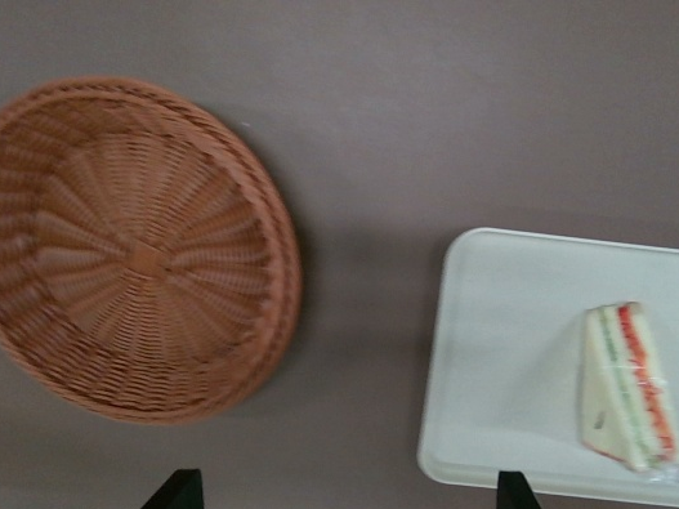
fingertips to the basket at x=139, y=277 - 38 cm
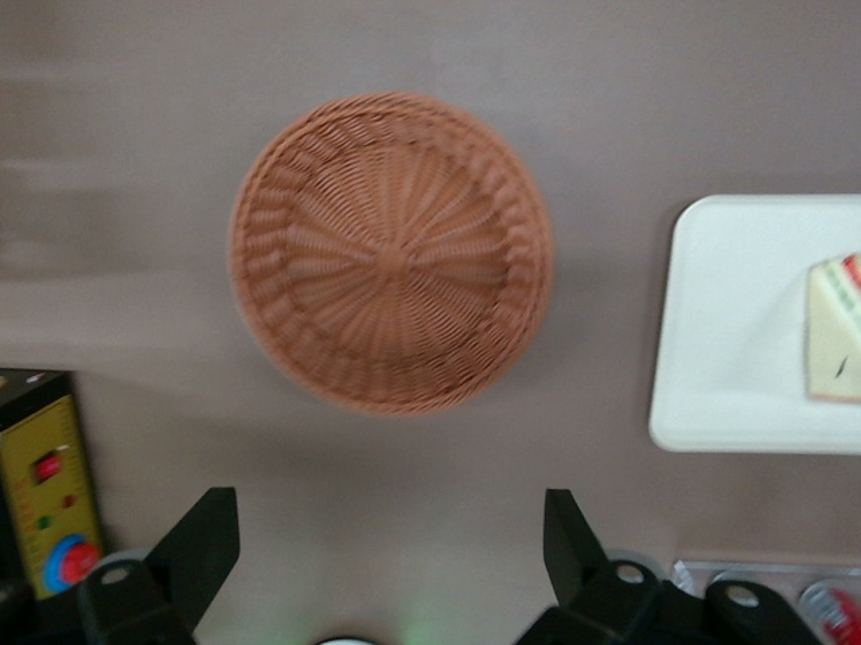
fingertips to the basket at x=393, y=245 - 37 cm
